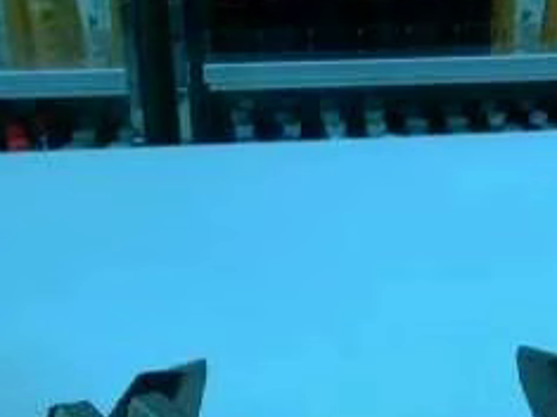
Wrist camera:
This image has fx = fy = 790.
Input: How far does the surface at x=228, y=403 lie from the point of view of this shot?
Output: Depth: 0.328 metres.
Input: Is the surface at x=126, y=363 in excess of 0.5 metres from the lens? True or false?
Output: false
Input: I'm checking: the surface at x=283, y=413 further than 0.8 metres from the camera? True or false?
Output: false
